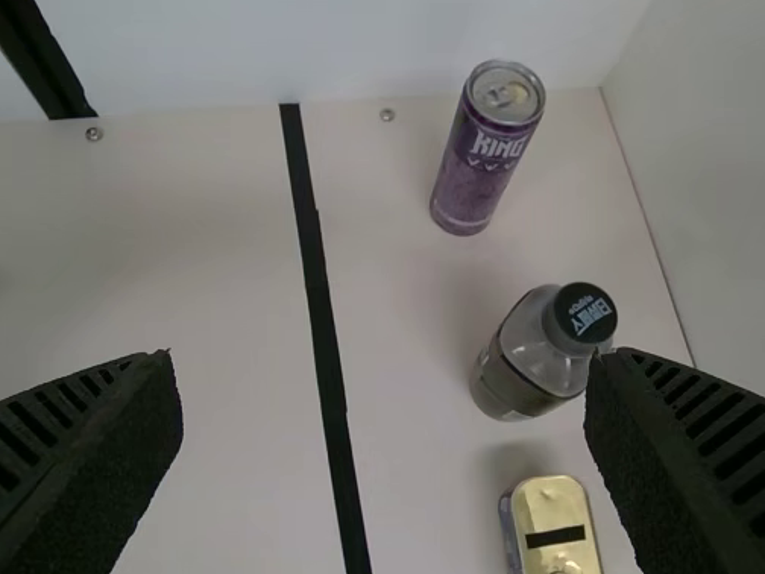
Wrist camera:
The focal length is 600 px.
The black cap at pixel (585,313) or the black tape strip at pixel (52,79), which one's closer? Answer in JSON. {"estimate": "black cap"}
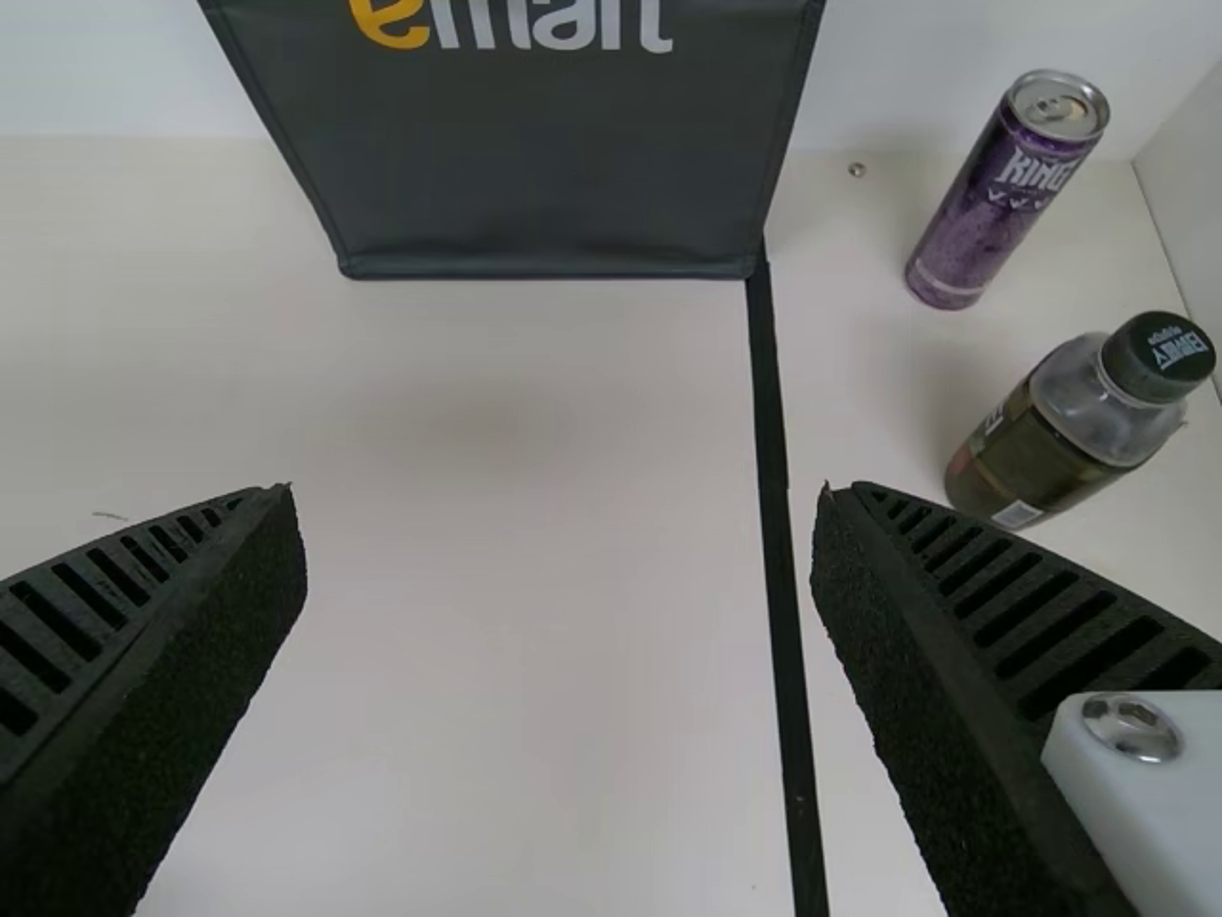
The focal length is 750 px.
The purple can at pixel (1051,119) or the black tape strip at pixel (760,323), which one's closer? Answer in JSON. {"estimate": "purple can"}
